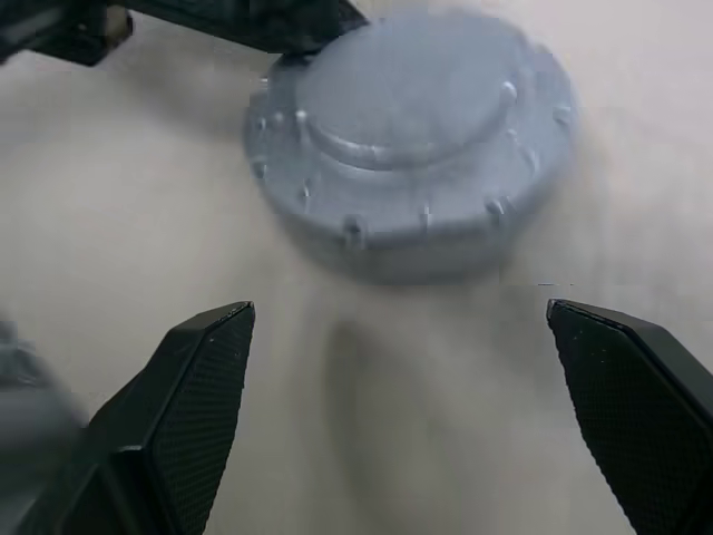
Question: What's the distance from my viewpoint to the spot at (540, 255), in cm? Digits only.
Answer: 12.9

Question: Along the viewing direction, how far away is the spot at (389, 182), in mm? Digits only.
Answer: 107

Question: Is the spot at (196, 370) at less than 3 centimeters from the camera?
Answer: no

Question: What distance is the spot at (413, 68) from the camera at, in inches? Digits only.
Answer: 4.7

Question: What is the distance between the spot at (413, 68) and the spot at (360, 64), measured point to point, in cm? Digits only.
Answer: 1.5

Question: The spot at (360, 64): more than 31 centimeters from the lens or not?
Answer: no

